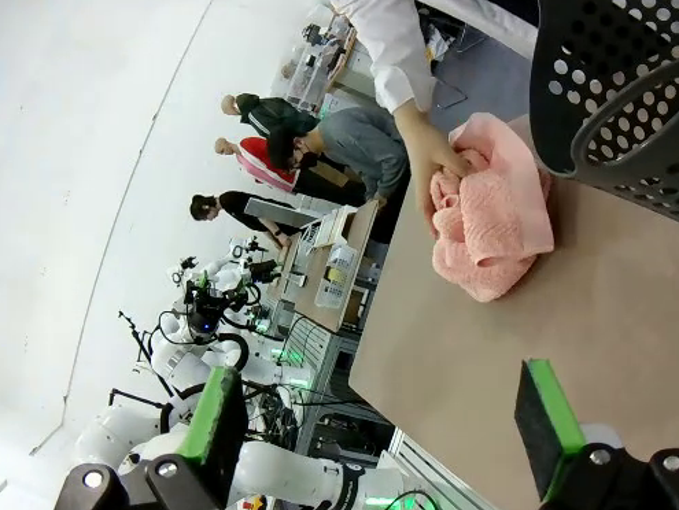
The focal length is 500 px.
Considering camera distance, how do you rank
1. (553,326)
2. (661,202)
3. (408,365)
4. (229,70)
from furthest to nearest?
(229,70) > (408,365) > (553,326) > (661,202)

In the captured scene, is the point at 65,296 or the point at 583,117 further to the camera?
the point at 65,296

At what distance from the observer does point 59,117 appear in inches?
168.37

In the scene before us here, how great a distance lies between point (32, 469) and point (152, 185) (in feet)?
10.193

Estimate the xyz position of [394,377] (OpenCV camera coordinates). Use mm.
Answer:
(109, 246, 971)

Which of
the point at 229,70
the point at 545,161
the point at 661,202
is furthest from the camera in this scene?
the point at 229,70

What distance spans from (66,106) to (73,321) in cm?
215.0

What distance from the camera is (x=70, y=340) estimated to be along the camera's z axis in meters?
4.500

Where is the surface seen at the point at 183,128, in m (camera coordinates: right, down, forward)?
(-1.577, -1.262, 4.715)

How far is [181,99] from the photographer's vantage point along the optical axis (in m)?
4.680

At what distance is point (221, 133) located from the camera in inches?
190.72

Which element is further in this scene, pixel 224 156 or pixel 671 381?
pixel 224 156

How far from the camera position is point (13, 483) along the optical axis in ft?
11.621

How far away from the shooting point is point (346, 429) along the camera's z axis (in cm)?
262.7

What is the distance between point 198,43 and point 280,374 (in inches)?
148.31

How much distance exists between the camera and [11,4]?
3913 millimetres

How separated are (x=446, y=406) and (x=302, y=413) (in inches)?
61.47

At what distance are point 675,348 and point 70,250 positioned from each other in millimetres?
5038

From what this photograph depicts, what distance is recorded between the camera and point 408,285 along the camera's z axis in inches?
41.88

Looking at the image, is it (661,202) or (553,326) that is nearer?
(661,202)

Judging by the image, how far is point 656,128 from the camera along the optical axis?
0.419m

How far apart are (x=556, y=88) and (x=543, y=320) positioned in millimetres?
309

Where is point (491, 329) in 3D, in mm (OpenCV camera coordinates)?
(224, 111, 704)
